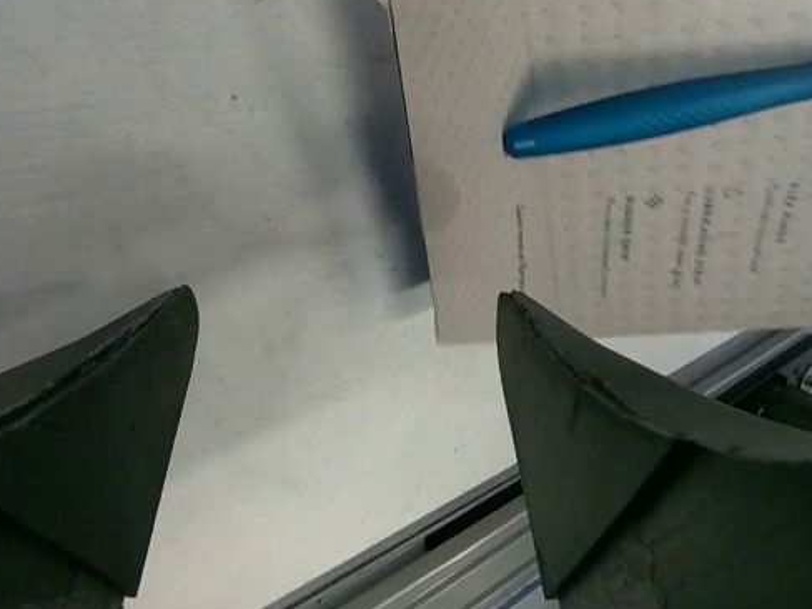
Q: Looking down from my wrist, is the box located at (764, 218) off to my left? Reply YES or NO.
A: NO
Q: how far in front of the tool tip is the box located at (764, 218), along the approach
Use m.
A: 0.028 m
